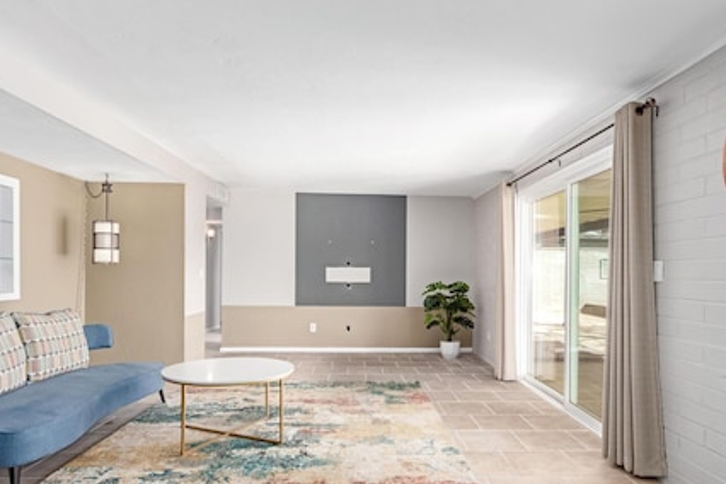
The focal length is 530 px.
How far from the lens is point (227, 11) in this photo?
2.46 metres

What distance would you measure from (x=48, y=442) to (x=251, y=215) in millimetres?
5363

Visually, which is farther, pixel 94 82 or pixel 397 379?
pixel 397 379

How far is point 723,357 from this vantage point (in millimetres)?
2700

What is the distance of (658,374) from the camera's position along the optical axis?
10.4 ft

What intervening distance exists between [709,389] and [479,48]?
218 centimetres

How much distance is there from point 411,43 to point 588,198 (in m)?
2.56

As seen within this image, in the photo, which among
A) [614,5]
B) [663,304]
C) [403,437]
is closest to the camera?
[614,5]

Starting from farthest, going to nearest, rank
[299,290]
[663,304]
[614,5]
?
1. [299,290]
2. [663,304]
3. [614,5]

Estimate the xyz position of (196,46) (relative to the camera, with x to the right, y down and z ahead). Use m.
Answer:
(-0.89, -1.04, 2.84)

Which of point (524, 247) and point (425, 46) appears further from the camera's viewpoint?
point (524, 247)

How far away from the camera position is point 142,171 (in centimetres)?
517

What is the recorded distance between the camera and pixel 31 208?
16.2 ft

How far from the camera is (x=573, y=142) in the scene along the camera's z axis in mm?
4580

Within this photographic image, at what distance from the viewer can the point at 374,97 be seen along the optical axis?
3.65 meters

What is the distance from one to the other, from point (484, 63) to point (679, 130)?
47.0 inches

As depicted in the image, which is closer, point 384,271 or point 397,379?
point 397,379

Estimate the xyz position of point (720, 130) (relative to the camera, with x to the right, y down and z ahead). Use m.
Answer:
(1.84, -0.57, 2.78)

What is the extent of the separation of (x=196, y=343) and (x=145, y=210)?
1.66 m

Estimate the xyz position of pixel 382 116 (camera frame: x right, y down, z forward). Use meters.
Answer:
(0.15, -0.95, 4.08)

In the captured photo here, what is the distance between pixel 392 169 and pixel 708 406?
407 centimetres

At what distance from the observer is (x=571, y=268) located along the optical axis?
15.8 ft

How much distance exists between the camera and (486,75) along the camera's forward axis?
326 centimetres
